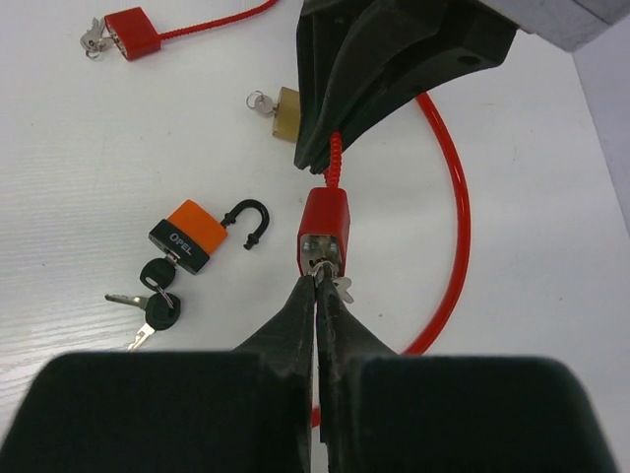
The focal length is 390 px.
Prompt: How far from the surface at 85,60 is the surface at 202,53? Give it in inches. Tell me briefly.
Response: About 3.7 inches apart.

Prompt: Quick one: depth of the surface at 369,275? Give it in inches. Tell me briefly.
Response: 14.3 inches.

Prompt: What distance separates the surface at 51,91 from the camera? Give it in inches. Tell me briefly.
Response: 11.6 inches or so.

